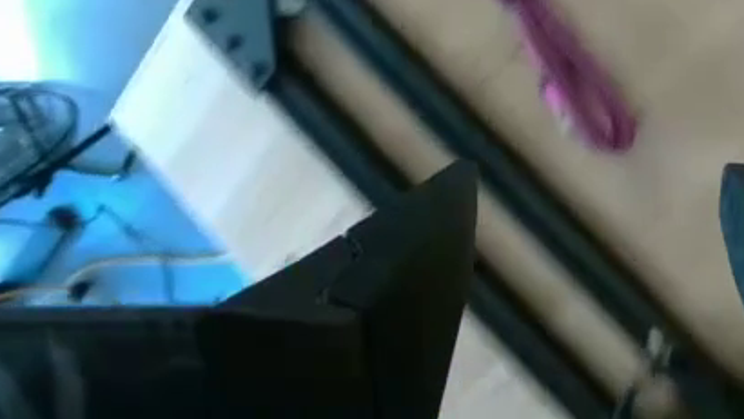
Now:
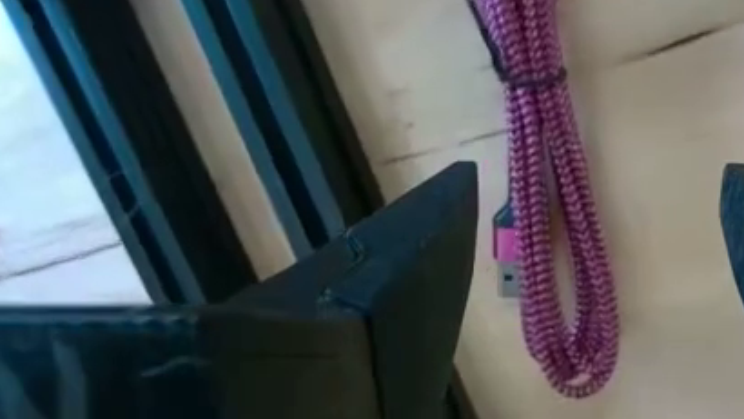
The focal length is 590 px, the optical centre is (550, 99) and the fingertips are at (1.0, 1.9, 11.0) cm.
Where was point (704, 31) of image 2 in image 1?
out of view
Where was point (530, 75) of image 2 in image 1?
out of view
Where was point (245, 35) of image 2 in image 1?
[386, 56]
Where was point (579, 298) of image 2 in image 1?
[606, 108]
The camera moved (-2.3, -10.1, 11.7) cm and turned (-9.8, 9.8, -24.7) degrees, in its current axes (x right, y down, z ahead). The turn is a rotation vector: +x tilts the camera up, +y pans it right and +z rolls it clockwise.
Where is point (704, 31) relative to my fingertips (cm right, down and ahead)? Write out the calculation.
Match in image 1: out of view, so can't triangulate
Depth ≈ 15.1 cm
Right of the camera = (x - centre x) * depth / focal length = (704 - 550) * 15.1 / 590 = 3.9 cm
Down from the camera = (y - centre y) * depth / focal length = (31 - 99) * 15.1 / 590 = -1.7 cm
From the fingertips = (right, down, depth) - fingertips = (3.9, -1.7, 15.1) - (1.0, 1.9, 11.0) = (2.9, -3.6, 4.1) cm
Between the fingers? no
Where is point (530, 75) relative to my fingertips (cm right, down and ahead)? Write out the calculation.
Match in image 1: out of view, so can't triangulate
Depth ≈ 15.3 cm
Right of the camera = (x - centre x) * depth / focal length = (530 - 550) * 15.3 / 590 = -0.5 cm
Down from the camera = (y - centre y) * depth / focal length = (75 - 99) * 15.3 / 590 = -0.6 cm
From the fingertips = (right, down, depth) - fingertips = (-0.5, -0.6, 15.3) - (1.0, 1.9, 11.0) = (-1.5, -2.5, 4.3) cm
Between the fingers? no
